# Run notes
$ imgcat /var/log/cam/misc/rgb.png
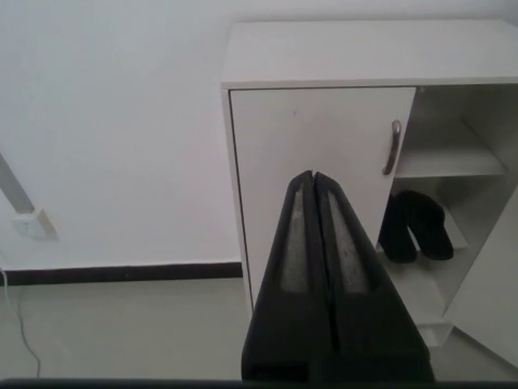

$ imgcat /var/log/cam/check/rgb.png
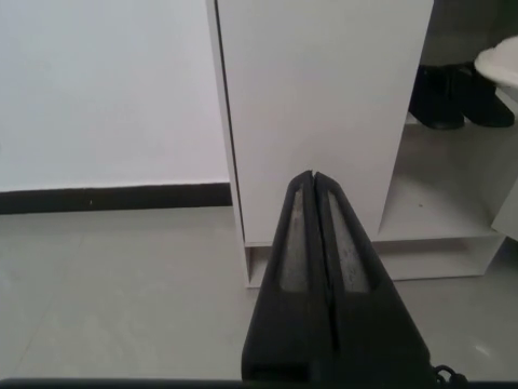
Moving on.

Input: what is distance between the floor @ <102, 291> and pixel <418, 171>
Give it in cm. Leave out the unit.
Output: 76.3
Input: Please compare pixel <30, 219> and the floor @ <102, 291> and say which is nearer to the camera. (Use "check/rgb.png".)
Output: floor @ <102, 291>
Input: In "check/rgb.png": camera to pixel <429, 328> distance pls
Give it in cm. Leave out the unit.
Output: 68.3
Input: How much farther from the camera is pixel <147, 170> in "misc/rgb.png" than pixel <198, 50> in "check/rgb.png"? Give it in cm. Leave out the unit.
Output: 19.3
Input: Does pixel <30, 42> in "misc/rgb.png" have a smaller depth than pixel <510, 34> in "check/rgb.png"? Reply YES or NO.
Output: NO
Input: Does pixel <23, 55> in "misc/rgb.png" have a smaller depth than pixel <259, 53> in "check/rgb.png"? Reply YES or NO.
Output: NO
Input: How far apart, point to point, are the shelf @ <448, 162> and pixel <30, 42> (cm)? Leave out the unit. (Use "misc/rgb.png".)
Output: 83.8
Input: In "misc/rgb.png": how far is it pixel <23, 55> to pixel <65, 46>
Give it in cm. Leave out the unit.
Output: 8.6
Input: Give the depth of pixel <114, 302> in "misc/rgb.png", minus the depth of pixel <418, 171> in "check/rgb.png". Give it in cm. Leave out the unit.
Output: 32.3
